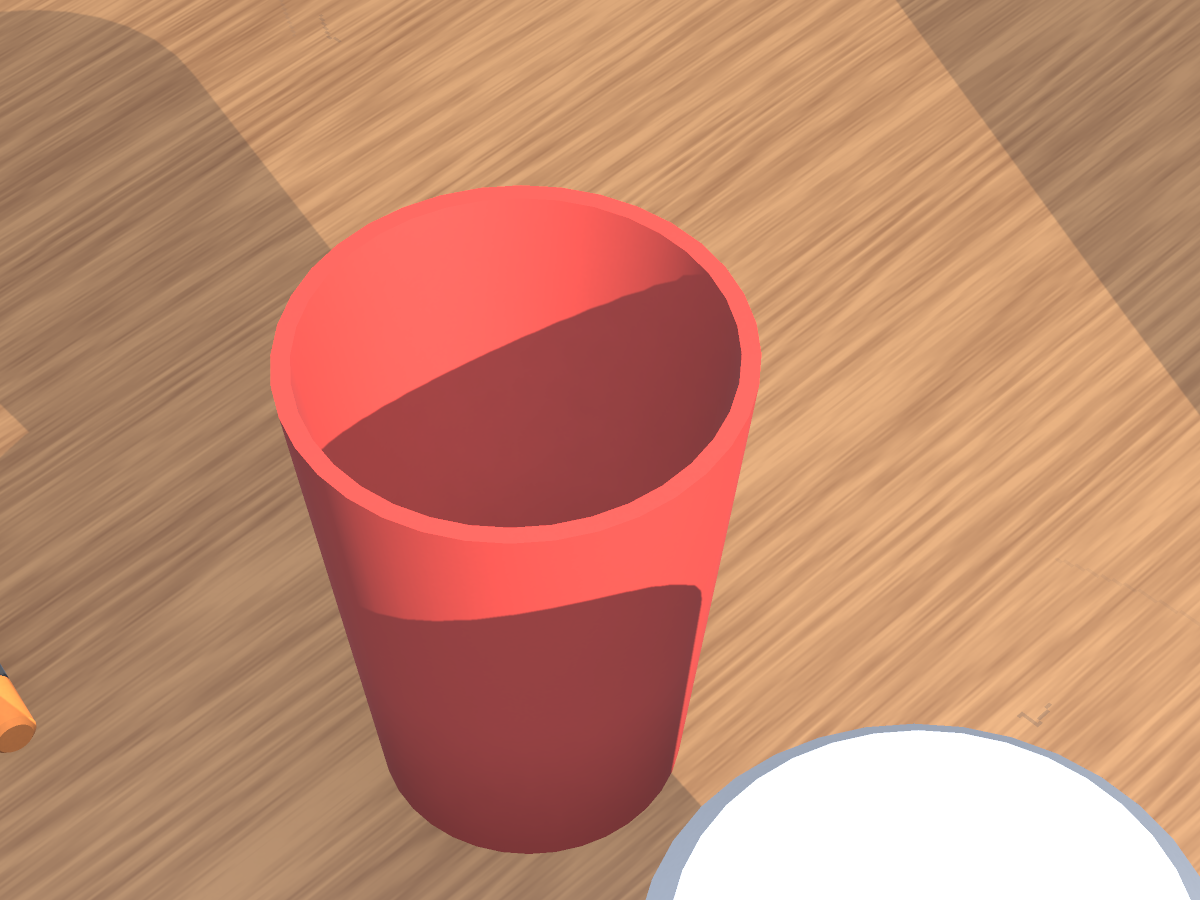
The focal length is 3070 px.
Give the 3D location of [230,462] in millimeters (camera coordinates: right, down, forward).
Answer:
(-70, 2, 579)

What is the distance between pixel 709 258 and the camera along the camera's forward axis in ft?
1.57

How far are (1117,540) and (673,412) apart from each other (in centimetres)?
10.7

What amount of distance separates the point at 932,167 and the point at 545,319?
15.3 centimetres

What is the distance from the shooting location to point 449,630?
0.46 metres

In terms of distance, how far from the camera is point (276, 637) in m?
0.55

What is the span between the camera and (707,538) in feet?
1.53

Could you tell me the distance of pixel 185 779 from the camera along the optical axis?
530 millimetres

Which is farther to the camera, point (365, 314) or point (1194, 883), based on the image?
point (365, 314)

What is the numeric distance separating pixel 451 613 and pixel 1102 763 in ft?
0.44

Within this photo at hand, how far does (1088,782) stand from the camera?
394mm

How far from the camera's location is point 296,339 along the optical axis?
47.0 centimetres

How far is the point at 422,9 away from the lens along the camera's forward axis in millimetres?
665

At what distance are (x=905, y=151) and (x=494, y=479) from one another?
0.492ft

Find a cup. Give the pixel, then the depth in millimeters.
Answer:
(512, 424), 519 millimeters

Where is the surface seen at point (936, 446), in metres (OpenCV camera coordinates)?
(0.064, -0.001, 0.580)

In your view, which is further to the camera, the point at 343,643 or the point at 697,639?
the point at 343,643
